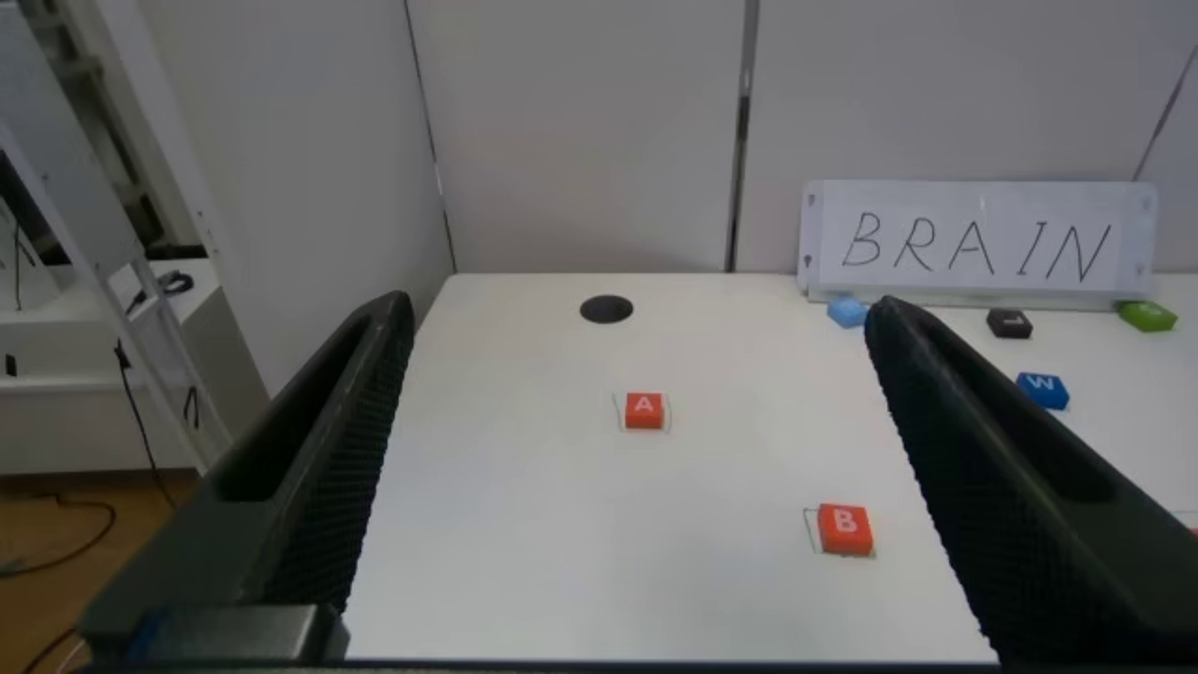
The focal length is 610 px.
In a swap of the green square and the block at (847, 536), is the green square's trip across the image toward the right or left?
left
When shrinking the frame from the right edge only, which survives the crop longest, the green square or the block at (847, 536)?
the block
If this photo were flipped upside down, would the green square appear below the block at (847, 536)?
yes
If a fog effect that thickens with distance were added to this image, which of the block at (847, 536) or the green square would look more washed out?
the green square
